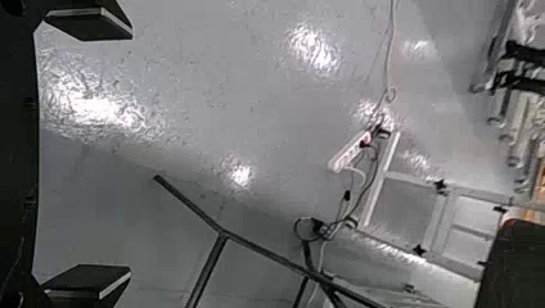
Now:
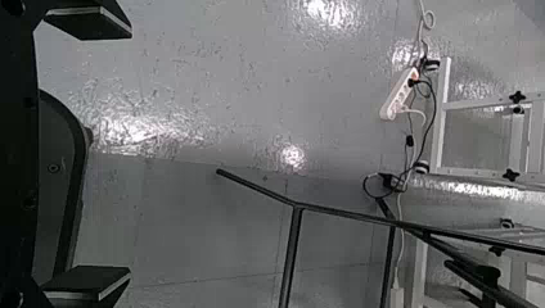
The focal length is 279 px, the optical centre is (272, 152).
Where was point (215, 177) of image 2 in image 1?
[151, 183]
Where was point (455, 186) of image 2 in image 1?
[376, 246]
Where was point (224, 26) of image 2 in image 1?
[207, 41]
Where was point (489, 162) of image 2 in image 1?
[408, 231]
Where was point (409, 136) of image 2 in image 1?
[348, 191]
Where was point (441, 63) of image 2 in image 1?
[391, 135]
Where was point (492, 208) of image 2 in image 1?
[401, 273]
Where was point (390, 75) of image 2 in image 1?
[346, 131]
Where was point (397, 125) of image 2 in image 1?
[340, 178]
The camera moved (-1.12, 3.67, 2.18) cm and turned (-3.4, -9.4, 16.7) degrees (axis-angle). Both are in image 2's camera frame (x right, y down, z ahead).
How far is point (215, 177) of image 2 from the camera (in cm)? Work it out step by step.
Same point in image 1: (151, 183)
Lens distortion: small
Without the rotation = (151, 183) rotated by (3.4, 9.4, -16.7) degrees = (213, 190)
Parallax in y = 190 - 177 = 13 px
Pixels from centre = 190 - 152 = 38 px
Depth = (focal length * move down - pixels from centre * move ahead) / parallax = (279 * 3.67 - 38 * 2.18) / 13 = (1023.93 - 82.84) / 13 = 941.09 / 13 = 72.4 cm
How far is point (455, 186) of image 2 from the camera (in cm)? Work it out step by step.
Same point in image 1: (376, 246)
Lens distortion: small
Without the rotation = (376, 246) rotated by (3.4, 9.4, -16.7) degrees = (452, 193)
Parallax in y = 193 - 186 = 7 px, too small to triangulate
Estimated depth ≈ 136.7 cm
